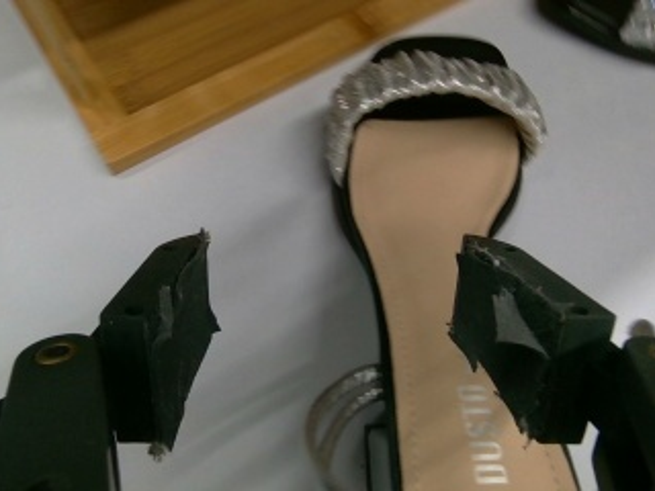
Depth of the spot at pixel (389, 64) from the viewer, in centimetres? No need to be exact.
20
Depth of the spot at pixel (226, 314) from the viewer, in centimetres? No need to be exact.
19
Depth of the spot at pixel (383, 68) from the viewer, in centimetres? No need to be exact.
19
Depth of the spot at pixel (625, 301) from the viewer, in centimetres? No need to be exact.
21
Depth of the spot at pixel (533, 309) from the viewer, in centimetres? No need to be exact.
8
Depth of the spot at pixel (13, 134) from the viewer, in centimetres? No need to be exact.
21
